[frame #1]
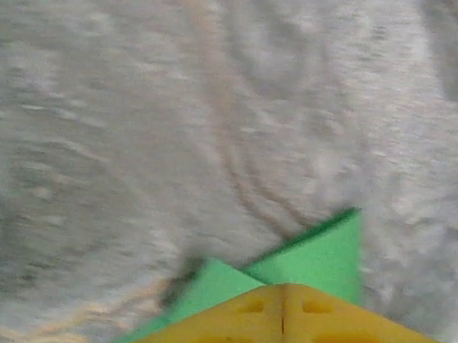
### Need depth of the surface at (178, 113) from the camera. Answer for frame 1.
0.111 m.

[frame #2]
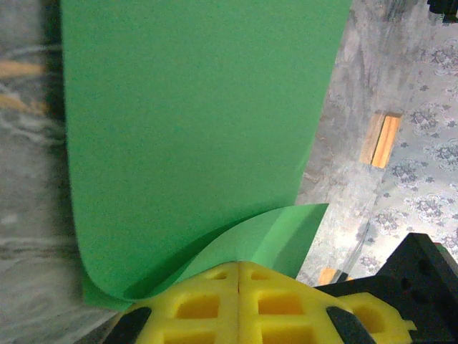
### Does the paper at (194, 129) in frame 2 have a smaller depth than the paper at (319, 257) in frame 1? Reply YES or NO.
YES.

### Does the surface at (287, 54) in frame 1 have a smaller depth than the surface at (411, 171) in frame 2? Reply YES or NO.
YES.

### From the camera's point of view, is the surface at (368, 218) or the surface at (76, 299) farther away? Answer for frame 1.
The surface at (368, 218).

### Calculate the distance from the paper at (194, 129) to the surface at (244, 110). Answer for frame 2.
0.019 m.

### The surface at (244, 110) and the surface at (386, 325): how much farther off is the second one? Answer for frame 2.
0.026 m.

